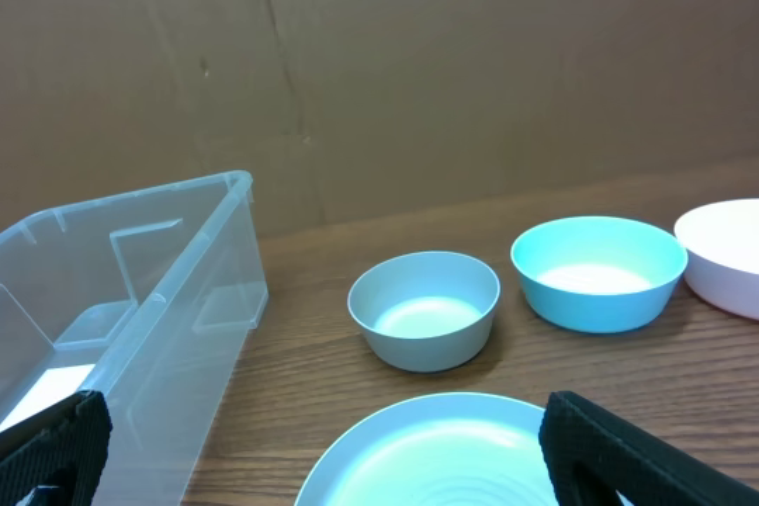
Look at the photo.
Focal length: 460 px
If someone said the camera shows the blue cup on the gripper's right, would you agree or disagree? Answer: agree
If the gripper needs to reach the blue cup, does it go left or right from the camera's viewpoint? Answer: right
